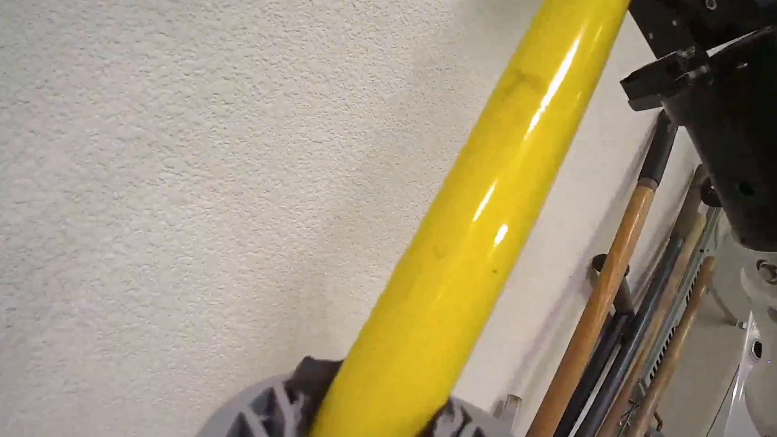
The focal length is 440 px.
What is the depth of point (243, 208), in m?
0.317
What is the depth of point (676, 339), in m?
0.901
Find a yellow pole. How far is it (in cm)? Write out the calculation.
Pixel: (416, 339)
Edge pixels: (432, 204), (519, 251)
Apparent span = √((519 − 432)² + (251 − 204)²) = 99 px
True span ≈ 2.5 cm
Distance = focal length × true span / apparent span = 440 × 2.5 / 99 = 11.1 cm
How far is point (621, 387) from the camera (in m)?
0.813
